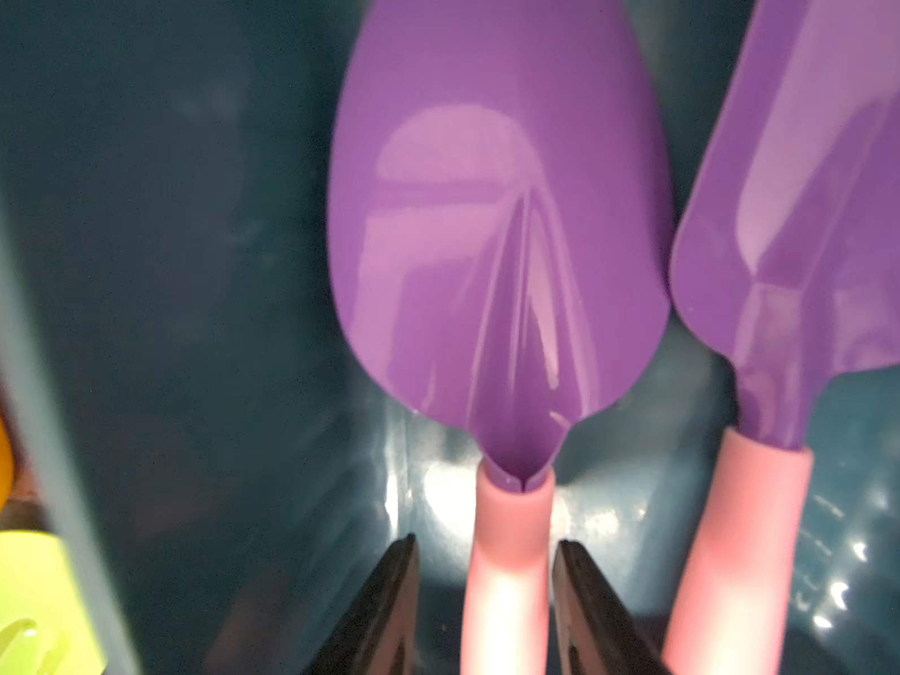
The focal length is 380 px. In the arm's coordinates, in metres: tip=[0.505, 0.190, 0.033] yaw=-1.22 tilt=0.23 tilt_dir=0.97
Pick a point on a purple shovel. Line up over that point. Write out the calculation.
Purple shovel: at (854, 254)
Going straight down, the gripper lands at: (486, 555)
Gap right in the picture ≈ 0.067 m
Gap up in the picture ≈ 0.070 m
Picture right, in the arm's axes = (cos(yaw), sin(yaw)) = (cos(-1.22), sin(-1.22)) = (0.344, -0.939)
Picture up, in the arm's axes = (-sin(yaw), cos(yaw)) = (0.939, 0.344)
Move = gap right × picture right + gap up × picture up = 0.067 × (0.344, -0.939) + 0.070 × (0.939, 0.344) = (0.089, -0.039) m
Target = tip + move = (0.505, 0.190) + (0.089, -0.039) = (0.594, 0.151) m
Distance to move = √(0.089² + (-0.039)²) = 0.097 m
Lined up before the move (within 0.02 m)? 0.097 ≥ 0.02, so no
